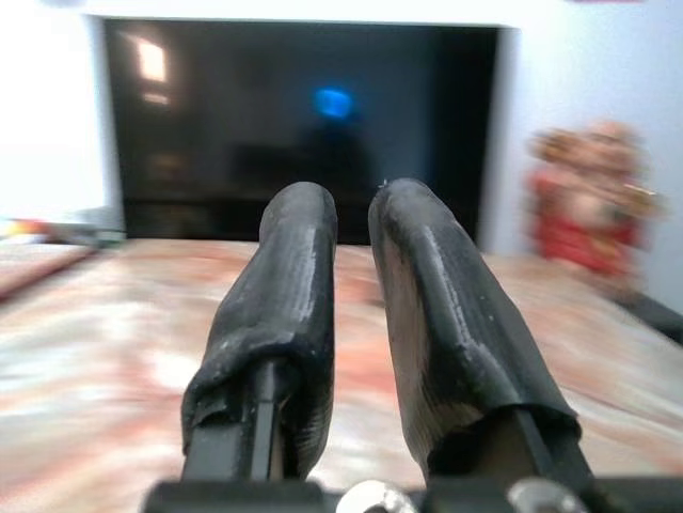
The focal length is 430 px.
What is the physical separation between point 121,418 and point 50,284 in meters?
0.52

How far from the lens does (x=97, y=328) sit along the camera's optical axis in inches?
22.33

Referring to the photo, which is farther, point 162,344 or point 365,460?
point 162,344

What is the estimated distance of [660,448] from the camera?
37.7cm

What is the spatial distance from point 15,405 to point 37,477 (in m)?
0.12

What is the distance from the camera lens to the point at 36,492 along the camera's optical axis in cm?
30.9

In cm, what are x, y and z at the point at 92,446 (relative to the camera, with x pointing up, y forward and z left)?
(-16.0, 35.5, 20.7)

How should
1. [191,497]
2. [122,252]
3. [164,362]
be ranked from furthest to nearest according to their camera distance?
[122,252], [164,362], [191,497]

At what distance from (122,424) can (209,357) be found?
376 mm

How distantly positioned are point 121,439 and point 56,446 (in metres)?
0.05

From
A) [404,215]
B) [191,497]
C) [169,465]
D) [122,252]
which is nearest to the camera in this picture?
[191,497]

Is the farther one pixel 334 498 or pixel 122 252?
pixel 122 252

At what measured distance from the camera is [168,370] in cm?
46.9

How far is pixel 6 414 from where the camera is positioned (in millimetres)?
393

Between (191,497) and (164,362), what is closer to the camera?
(191,497)

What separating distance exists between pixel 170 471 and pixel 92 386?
168mm

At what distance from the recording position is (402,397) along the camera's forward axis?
3.27 inches

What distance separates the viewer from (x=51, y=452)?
0.35 m

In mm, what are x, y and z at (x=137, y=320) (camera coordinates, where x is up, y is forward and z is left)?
(-93, 598, 286)

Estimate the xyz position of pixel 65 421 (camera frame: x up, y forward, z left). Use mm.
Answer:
(-151, 385, 249)

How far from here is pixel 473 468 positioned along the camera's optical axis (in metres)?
0.08

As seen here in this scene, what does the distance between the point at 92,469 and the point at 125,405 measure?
0.272 ft

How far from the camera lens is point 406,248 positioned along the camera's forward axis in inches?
2.85
